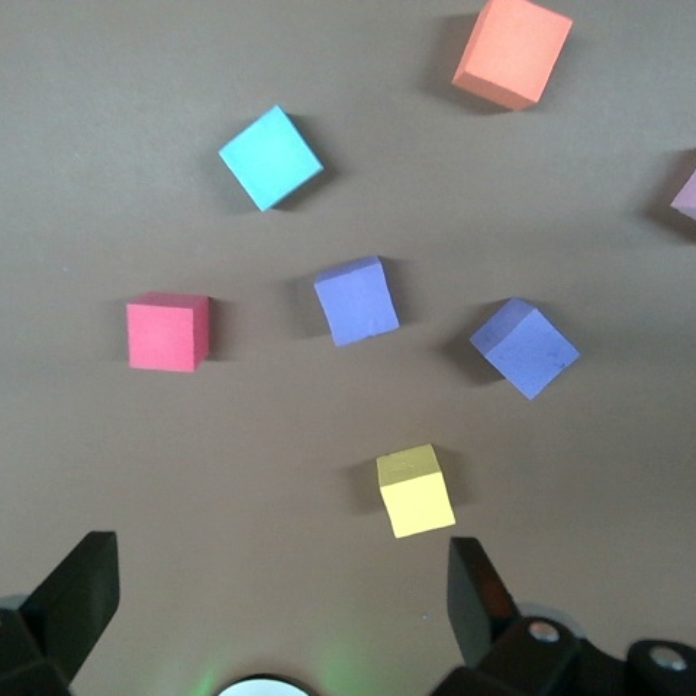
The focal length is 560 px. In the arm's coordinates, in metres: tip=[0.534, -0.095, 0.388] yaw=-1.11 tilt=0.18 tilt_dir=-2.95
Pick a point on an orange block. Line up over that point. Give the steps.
Orange block: at (519, 36)
Going straight down, the gripper lands at: (326, 314)
Error right in the picture ≈ 0.151 m
Error up in the picture ≈ 0.222 m
Picture right, in the arm's axes = (cos(yaw), sin(yaw)) = (cos(-1.11), sin(-1.11)) = (0.445, -0.896)
Picture up, in the arm's axes = (-sin(yaw), cos(yaw)) = (0.896, 0.445)
Move = error right × picture right + error up × picture up = 0.151 × (0.445, -0.896) + 0.222 × (0.896, 0.445) = (0.266, -0.037) m
Goal = tip + move = (0.534, -0.095) + (0.266, -0.037) = (0.800, -0.132) m
Length of the move = √(0.266² + (-0.037)²) = 0.269 m
Lined up already (within 0.02 m)? 0.269 ≥ 0.02, so no
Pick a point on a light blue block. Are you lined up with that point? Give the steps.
Light blue block: at (351, 290)
Going straight down, the gripper lands at: (326, 314)
Error right in the picture ≈ 0.024 m
Error up in the picture ≈ 0.032 m
Picture right, in the arm's axes = (cos(yaw), sin(yaw)) = (cos(-1.11), sin(-1.11)) = (0.445, -0.896)
Picture up, in the arm's axes = (-sin(yaw), cos(yaw)) = (0.896, 0.445)
Move = error right × picture right + error up × picture up = 0.024 × (0.445, -0.896) + 0.032 × (0.896, 0.445) = (0.039, -0.007) m
Goal = tip + move = (0.534, -0.095) + (0.039, -0.007) = (0.573, -0.102) m
Length of the move = √(0.039² + (-0.007)²) = 0.040 m
Lined up (within 0.02 m)? 0.040 ≥ 0.02, so no
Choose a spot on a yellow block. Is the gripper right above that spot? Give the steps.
Yellow block: at (412, 486)
Going straight down, the gripper lands at: (326, 314)
Error right in the picture ≈ 0.080 m
Error up in the picture ≈ -0.154 m
Picture right, in the arm's axes = (cos(yaw), sin(yaw)) = (cos(-1.11), sin(-1.11)) = (0.445, -0.896)
Picture up, in the arm's axes = (-sin(yaw), cos(yaw)) = (0.896, 0.445)
Move = error right × picture right + error up × picture up = 0.080 × (0.445, -0.896) + (-0.154) × (0.896, 0.445) = (-0.102, -0.140) m
Goal = tip + move = (0.534, -0.095) + (-0.102, -0.140) = (0.432, -0.235) m
Length of the move = √((-0.102)² + (-0.140)²) = 0.173 m
Lined up (within 0.02 m)? 0.173 ≥ 0.02, so no
